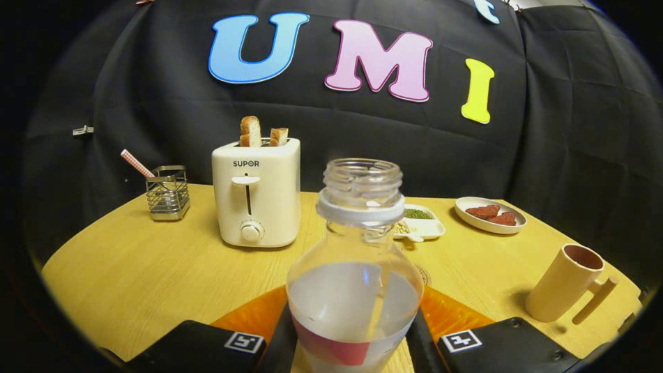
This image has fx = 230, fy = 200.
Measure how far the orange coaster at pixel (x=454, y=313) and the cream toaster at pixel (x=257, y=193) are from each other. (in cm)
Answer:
Best guess: 25.5 cm.
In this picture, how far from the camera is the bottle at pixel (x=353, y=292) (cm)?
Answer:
About 8.0 cm.
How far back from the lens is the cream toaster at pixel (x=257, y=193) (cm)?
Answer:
I'd say 27.8 cm.
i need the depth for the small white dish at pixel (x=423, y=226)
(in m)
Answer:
Roughly 0.403 m from the viewpoint.
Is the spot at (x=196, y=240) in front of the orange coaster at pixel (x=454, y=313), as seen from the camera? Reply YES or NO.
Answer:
NO
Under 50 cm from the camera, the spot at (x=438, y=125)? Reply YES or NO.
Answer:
NO
